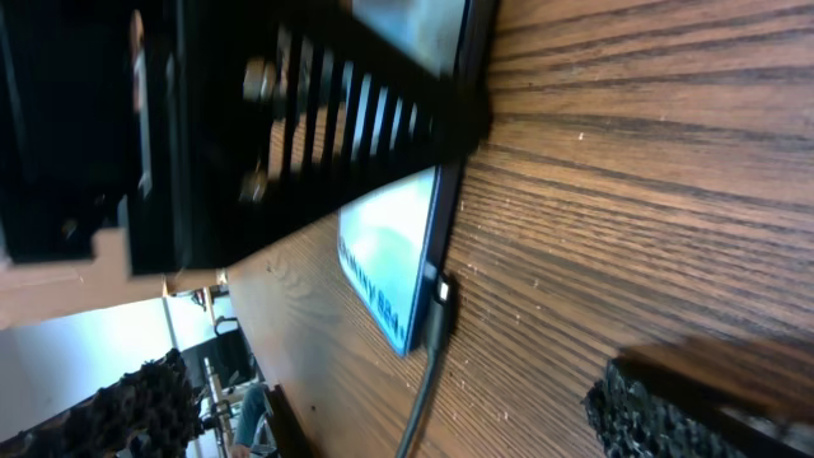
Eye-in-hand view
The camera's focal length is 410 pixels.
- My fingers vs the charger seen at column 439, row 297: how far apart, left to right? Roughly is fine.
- Right 13 mm
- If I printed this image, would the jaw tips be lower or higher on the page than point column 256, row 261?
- Lower
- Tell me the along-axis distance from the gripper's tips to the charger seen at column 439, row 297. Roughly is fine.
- 54 mm
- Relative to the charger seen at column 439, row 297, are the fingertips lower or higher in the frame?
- Lower
